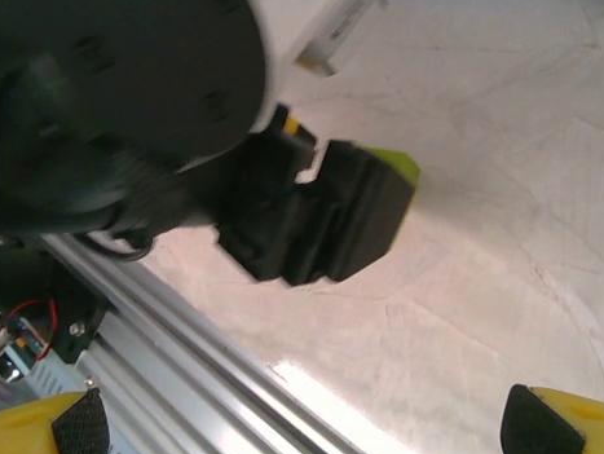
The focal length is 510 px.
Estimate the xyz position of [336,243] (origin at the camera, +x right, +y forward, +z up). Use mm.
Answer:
(15, 222, -7)

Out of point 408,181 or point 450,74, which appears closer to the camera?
point 408,181

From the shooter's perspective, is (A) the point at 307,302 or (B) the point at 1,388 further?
(B) the point at 1,388

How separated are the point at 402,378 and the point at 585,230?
13.5 centimetres

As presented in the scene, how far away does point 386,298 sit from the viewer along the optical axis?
0.331 metres

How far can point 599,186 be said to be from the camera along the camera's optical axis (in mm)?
283

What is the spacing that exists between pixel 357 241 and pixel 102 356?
0.322 meters

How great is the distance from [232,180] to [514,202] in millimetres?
183

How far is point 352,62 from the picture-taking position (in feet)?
1.266

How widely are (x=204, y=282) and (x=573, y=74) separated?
29.6 cm

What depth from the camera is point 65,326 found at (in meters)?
0.465

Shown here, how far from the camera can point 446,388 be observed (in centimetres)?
29.9

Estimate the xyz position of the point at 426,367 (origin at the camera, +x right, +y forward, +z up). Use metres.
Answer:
(0.075, 0.308, -0.085)

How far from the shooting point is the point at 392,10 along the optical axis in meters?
0.379

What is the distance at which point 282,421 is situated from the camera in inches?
13.70

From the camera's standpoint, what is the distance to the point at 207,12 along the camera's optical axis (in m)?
0.109

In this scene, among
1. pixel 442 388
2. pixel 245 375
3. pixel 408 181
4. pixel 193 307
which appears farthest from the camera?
pixel 193 307

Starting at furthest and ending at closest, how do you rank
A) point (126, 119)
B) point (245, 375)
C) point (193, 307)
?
point (193, 307) → point (245, 375) → point (126, 119)

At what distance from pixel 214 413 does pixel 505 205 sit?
251 millimetres

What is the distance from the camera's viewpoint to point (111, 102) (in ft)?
0.303

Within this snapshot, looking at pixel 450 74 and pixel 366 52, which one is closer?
pixel 450 74

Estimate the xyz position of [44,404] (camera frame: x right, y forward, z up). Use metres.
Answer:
(-0.043, 0.084, -0.030)

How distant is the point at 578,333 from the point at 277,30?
22.1 cm
